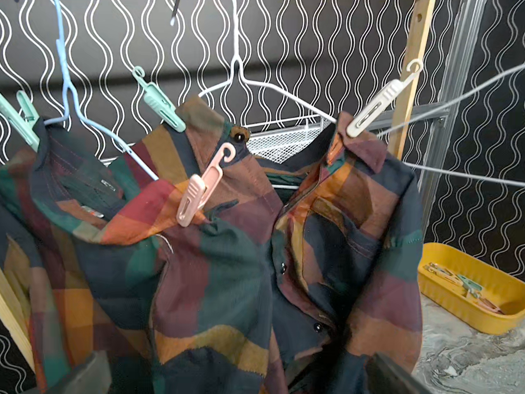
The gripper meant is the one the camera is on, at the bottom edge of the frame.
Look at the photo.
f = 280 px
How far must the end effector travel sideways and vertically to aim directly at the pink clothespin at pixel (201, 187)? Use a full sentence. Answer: Pointing the fingers straight at the pink clothespin at pixel (201, 187) calls for a shift of 2.6 centimetres to the left and 1.6 centimetres up.
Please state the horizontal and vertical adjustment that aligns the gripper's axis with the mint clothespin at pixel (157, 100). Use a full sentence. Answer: To center the mint clothespin at pixel (157, 100) on the tool axis, the gripper moves 8.7 centimetres to the left and 5.5 centimetres up.
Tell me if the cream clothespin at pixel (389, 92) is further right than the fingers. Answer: Yes.
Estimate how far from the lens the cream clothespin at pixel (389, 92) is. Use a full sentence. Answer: The camera depth at the cream clothespin at pixel (389, 92) is 25.1 centimetres.
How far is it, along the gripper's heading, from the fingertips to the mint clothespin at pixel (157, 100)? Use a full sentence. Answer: The approach-axis offset between the TCP and the mint clothespin at pixel (157, 100) is 25.4 centimetres.
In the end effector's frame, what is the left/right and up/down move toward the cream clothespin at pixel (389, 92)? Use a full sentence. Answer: The sideways and vertical offset from the gripper's axis to the cream clothespin at pixel (389, 92) is 13.6 centimetres to the right and 6.7 centimetres up.
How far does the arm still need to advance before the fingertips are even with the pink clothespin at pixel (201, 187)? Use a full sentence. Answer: To be level with the pink clothespin at pixel (201, 187), the gripper must still advance 12.0 centimetres.
